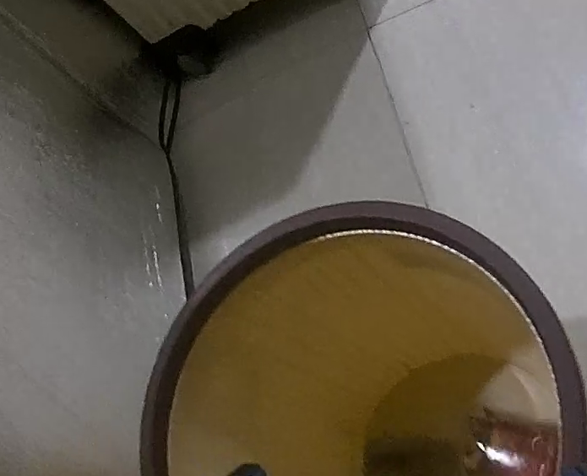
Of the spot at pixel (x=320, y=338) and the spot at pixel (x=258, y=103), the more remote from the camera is the spot at pixel (x=258, y=103).
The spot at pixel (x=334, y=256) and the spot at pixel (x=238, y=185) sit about 38.7cm from each other.
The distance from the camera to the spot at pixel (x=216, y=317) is 37.0cm.
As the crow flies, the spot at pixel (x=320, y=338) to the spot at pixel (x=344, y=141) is 31.4cm.
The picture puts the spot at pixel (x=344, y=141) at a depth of 68.8cm.
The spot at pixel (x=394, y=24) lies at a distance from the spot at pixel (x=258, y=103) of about 19.1cm.
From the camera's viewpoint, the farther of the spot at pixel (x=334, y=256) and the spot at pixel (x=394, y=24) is the spot at pixel (x=394, y=24).
